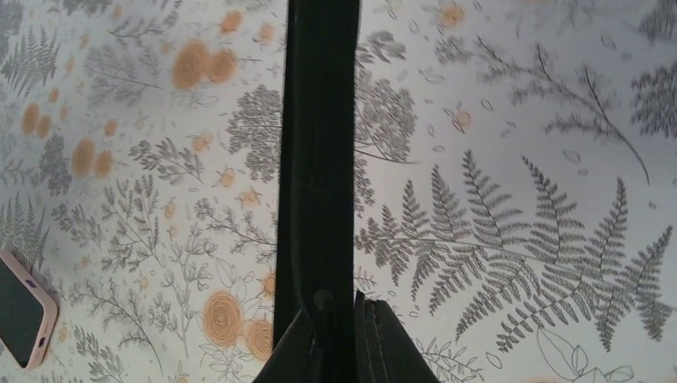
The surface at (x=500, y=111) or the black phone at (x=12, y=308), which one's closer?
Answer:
the surface at (x=500, y=111)
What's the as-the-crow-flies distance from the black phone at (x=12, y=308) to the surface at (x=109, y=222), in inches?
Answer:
approximately 6.6 inches
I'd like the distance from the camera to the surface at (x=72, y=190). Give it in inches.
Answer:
approximately 16.1 inches
